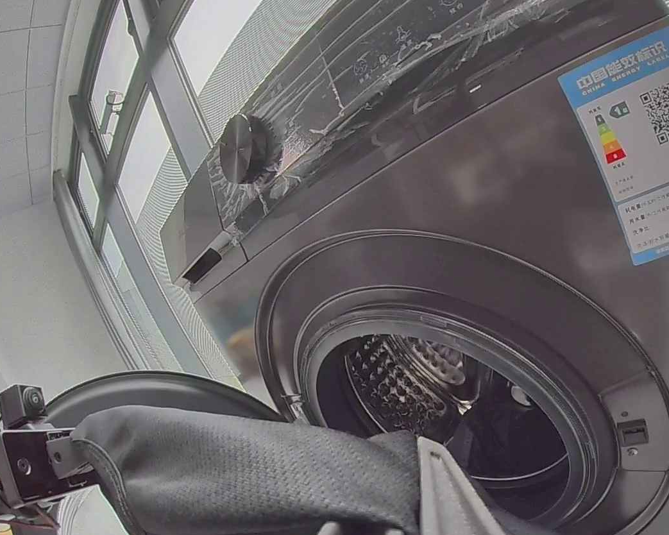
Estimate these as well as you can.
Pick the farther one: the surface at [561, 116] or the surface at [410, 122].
surface at [410, 122]
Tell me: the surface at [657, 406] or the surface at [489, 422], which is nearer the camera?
surface at [657, 406]
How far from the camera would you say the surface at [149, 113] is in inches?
69.0
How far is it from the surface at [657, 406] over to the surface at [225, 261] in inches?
16.5
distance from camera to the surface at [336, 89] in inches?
8.1
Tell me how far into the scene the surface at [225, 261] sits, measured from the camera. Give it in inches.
14.9
